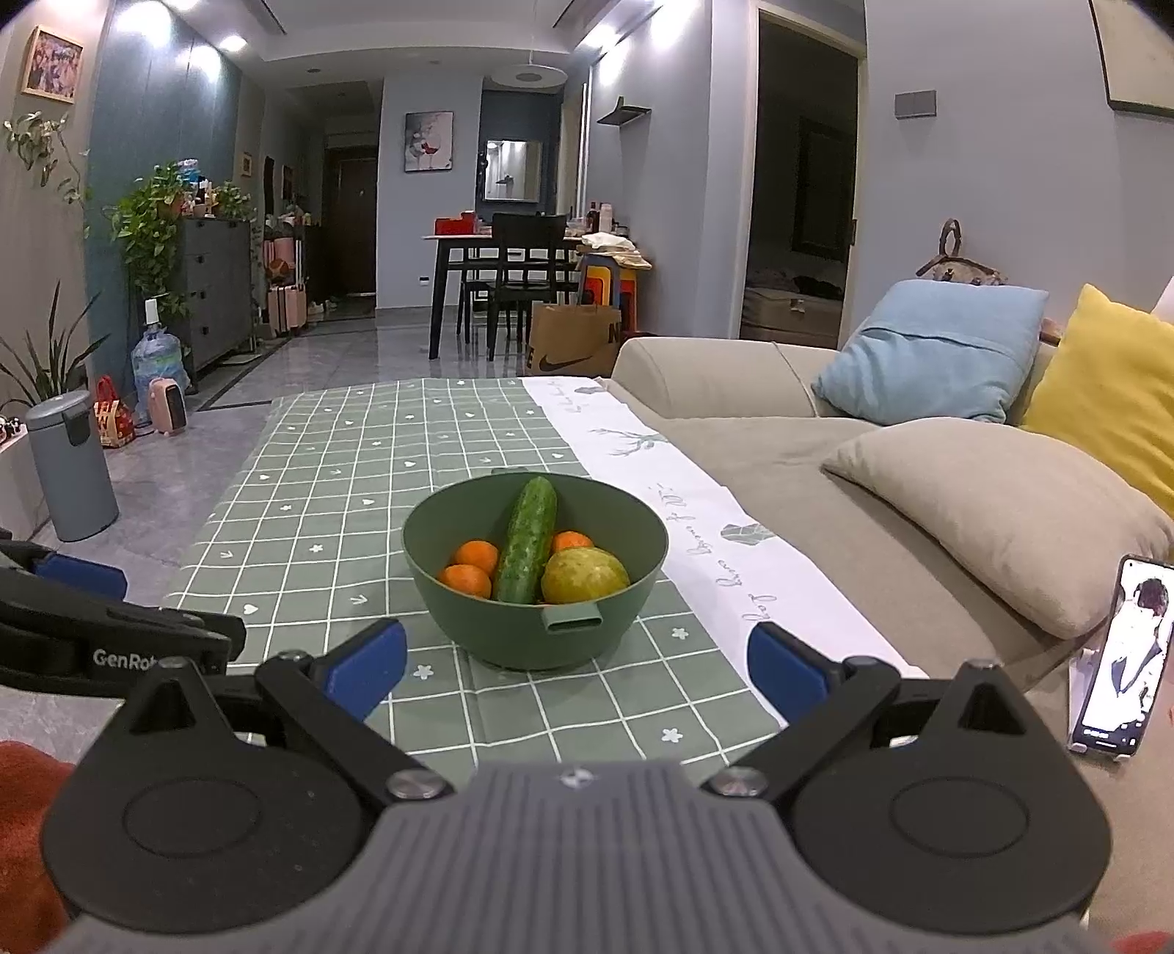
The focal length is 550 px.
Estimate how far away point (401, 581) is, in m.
0.456
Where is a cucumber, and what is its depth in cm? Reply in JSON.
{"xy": [527, 540], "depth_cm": 43.0}
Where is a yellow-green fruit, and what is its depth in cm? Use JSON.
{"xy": [585, 577], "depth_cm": 38.9}
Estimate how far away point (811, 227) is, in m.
4.006
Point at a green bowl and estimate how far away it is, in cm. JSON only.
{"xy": [470, 624], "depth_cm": 33.4}
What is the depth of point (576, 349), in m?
2.671
